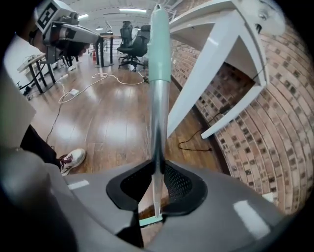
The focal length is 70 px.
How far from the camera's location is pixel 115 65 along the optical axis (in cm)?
145.2

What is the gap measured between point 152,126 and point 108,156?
20.37 inches

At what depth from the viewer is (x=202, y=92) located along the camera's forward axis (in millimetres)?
213

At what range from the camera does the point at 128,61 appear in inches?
53.82

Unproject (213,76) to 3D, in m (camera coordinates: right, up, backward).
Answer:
(0.161, 0.141, -0.165)

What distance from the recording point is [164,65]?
6.6cm

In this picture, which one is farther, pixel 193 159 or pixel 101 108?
pixel 101 108

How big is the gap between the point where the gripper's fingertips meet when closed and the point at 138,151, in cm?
44.0

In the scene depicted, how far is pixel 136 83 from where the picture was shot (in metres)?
1.060

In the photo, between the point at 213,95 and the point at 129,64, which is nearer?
the point at 213,95

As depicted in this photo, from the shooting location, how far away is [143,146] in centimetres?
52.9

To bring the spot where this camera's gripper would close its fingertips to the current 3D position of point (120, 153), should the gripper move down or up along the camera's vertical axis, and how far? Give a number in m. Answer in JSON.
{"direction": "down", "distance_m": 0.150}

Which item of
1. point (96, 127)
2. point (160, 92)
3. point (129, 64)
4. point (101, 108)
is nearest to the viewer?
point (160, 92)

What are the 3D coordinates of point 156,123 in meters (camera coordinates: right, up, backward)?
(-0.002, 0.000, -0.083)

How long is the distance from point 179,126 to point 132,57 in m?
1.854

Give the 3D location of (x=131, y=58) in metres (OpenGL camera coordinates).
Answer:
(-0.613, 1.520, -1.327)

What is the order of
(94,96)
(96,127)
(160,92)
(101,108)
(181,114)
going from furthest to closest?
(94,96), (101,108), (96,127), (181,114), (160,92)

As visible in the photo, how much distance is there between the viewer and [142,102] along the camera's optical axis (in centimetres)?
82.3

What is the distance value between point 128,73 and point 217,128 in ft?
5.482

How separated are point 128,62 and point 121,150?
75.21 inches

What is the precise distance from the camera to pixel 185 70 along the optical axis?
3.417 ft

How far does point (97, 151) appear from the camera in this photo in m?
0.414

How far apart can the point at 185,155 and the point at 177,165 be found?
0.562 m

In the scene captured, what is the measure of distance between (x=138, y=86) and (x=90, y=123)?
2.590 ft

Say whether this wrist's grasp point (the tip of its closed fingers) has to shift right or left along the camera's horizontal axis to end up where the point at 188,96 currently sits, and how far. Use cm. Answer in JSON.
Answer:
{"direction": "right", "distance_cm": 10.9}

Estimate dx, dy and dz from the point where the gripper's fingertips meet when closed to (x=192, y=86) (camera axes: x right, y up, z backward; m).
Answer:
(0.115, 0.168, -0.097)
